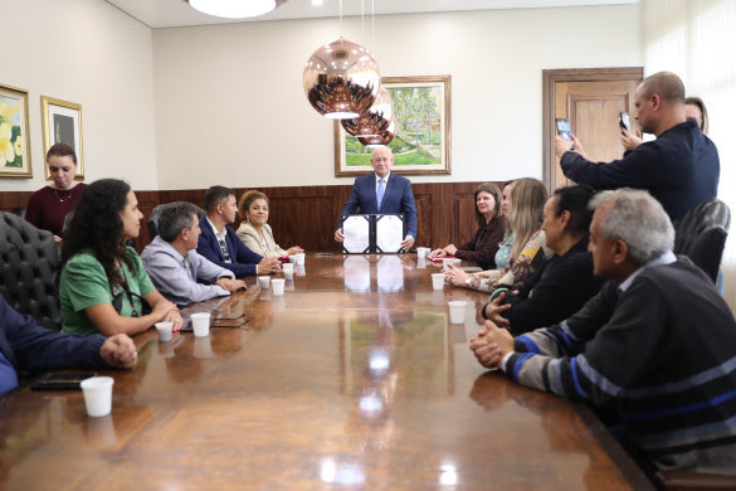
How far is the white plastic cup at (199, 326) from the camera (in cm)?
216.2
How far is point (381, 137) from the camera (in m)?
4.430
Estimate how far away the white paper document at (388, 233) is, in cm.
527.0
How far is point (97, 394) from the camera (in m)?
1.369
